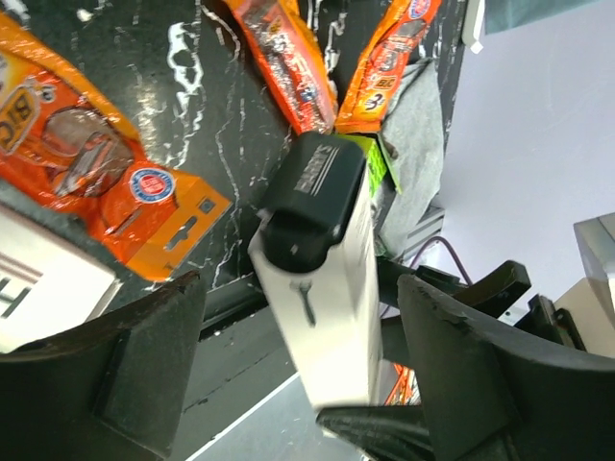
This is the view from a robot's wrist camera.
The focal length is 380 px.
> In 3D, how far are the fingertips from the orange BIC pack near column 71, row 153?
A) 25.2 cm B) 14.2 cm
B
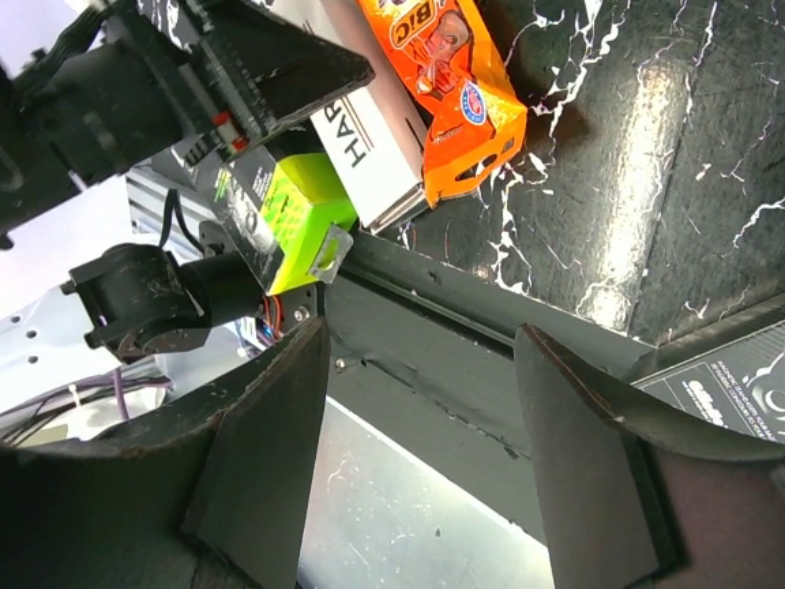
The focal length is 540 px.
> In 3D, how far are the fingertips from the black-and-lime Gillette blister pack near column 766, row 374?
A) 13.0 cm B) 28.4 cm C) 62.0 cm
A
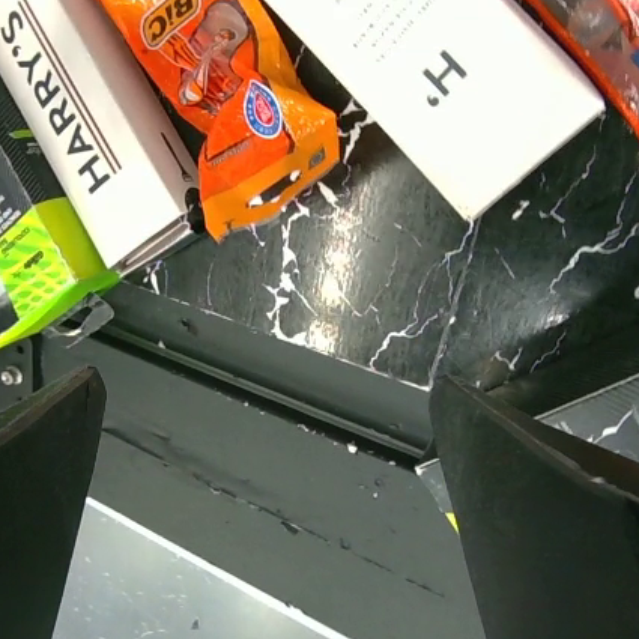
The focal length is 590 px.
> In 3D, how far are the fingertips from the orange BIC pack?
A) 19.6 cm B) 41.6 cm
A
